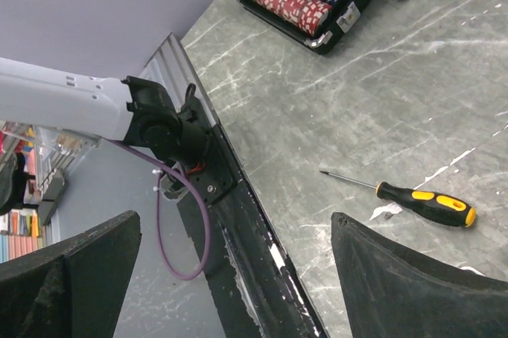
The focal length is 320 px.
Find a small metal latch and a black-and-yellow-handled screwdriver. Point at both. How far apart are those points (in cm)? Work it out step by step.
Small metal latch: pixel (346, 20), depth ~ 38.3 cm
Black-and-yellow-handled screwdriver: pixel (443, 208), depth ~ 27.6 cm
Gap across the image ~ 22.0 cm
Depth gap = 38.3 - 27.6 = 10.7 cm
Total distance = sqrt(gap across the image**2 + depth gap**2) = sqrt(22.0**2 + 10.7**2) = 24.5 cm
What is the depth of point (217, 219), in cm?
46.4
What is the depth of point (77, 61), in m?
0.641
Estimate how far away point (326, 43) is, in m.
0.395
